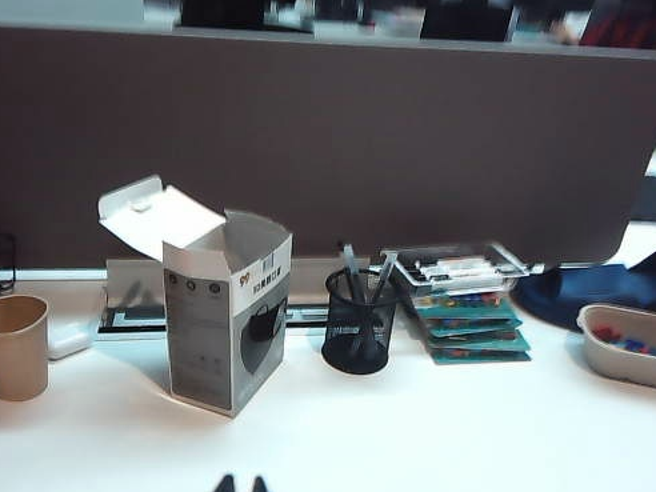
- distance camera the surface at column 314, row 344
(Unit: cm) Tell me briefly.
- Depth: 77.5 centimetres.
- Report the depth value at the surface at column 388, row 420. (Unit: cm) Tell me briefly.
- Estimated at 65.6 centimetres.
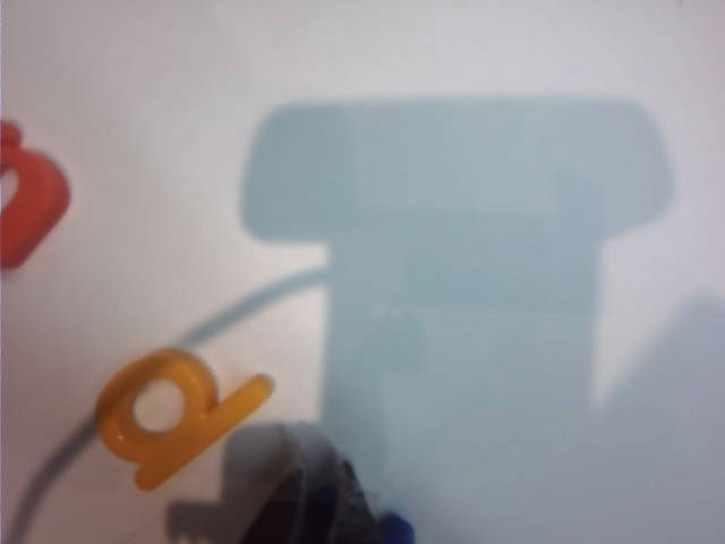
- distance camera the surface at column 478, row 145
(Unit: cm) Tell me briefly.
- Depth: 9.9 centimetres.
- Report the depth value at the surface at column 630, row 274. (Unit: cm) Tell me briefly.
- Estimated at 9.9 centimetres.
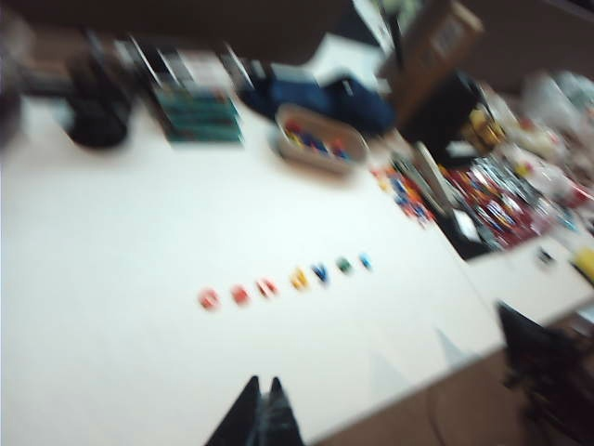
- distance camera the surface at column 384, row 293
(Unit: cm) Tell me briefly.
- Depth: 67.8 centimetres.
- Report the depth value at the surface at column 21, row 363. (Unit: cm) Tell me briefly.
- Estimated at 40.5 centimetres.
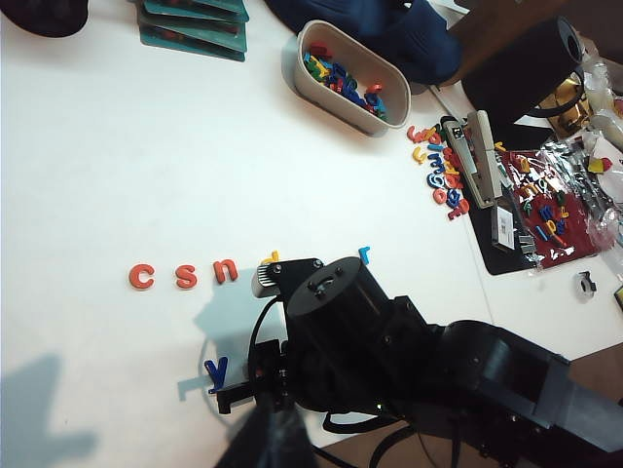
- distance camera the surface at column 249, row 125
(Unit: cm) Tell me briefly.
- Depth: 55.8 centimetres.
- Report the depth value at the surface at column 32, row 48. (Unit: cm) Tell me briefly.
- Estimated at 44.9 centimetres.
